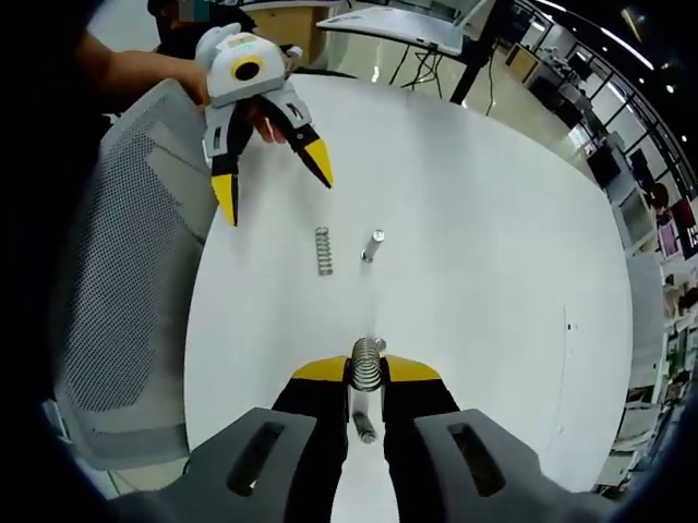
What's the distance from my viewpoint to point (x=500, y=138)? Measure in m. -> 0.396 metres
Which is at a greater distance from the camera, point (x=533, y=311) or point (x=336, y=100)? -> point (x=336, y=100)
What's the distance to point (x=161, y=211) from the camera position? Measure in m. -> 0.199 metres
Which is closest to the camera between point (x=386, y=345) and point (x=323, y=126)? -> point (x=386, y=345)
